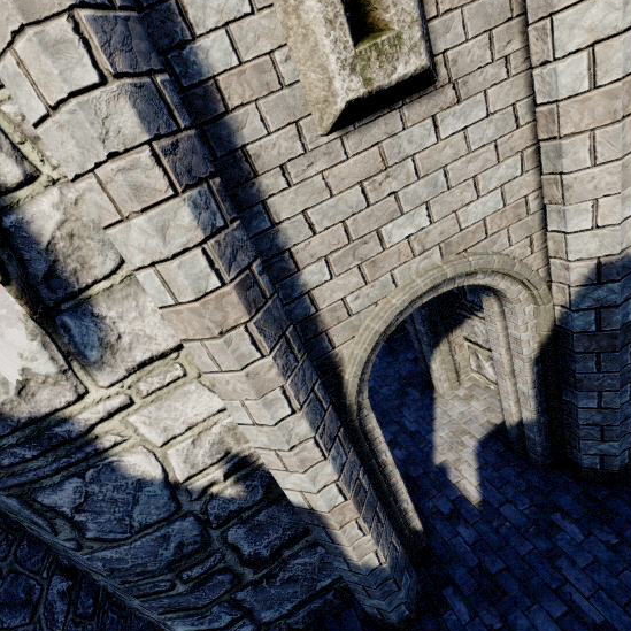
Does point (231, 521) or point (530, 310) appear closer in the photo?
point (231, 521)

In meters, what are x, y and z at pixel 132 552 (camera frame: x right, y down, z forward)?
(-1.56, 2.02, 3.01)

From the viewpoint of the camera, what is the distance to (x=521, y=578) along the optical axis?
3728 mm

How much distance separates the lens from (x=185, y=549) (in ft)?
10.4

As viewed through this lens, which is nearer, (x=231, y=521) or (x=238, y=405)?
(x=238, y=405)

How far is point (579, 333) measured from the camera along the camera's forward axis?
339 centimetres

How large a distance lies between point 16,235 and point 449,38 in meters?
2.95

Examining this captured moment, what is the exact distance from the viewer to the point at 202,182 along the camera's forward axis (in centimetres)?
191

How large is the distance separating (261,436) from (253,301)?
979mm

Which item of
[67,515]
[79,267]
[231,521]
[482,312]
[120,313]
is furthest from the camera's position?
[482,312]

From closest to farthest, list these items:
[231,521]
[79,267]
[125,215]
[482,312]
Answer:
[125,215] → [79,267] → [231,521] → [482,312]

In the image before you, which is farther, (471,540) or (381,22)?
(471,540)

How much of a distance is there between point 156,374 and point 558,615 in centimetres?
429

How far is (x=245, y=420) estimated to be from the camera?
2.45 metres

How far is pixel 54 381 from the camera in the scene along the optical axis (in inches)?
93.9

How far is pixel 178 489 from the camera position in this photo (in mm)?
2948

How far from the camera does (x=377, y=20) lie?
7.41ft

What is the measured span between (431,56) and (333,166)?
0.91 meters

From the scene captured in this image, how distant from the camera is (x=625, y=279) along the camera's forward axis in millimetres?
3076

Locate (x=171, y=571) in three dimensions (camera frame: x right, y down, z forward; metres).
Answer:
(-1.30, 2.32, 3.19)

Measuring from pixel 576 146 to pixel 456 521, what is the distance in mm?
4144

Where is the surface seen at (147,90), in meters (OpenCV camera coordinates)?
(-0.75, -1.00, 1.70)

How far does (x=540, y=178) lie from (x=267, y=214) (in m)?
2.33
